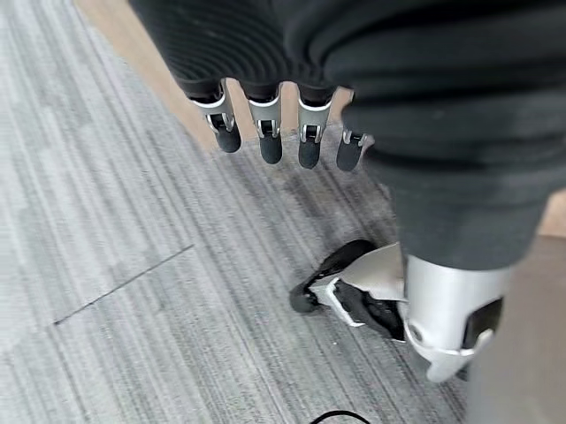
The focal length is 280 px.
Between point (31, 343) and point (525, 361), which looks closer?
point (525, 361)

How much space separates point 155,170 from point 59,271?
0.28m

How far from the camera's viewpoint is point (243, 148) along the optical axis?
22.47 inches

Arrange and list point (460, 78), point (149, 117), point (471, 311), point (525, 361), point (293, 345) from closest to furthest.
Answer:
point (460, 78) < point (471, 311) < point (525, 361) < point (293, 345) < point (149, 117)

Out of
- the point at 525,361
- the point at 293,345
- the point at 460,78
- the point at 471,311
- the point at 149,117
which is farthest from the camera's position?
the point at 149,117

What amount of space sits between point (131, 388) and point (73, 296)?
0.21 meters

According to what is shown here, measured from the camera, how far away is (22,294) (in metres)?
0.56

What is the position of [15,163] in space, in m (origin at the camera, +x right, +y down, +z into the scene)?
(-0.606, -0.142, 0.618)

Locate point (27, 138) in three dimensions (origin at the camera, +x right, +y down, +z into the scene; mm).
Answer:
(-586, -202, 627)

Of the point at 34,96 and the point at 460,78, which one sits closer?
the point at 460,78

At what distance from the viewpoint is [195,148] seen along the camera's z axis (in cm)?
58.2

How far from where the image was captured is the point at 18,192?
0.60 meters

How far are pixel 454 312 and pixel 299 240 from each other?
17.38 inches

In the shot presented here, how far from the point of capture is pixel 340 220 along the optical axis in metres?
0.53

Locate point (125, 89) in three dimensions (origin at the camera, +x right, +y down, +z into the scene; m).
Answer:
(-0.364, -0.309, 0.625)

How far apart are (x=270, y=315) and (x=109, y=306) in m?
0.31

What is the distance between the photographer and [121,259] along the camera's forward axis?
554mm

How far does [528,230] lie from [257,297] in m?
0.49

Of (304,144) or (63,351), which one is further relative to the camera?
(63,351)

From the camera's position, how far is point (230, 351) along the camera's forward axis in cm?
50.8

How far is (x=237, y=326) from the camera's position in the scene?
514 millimetres

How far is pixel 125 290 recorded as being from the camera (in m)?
0.54

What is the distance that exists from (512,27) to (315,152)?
0.14 meters
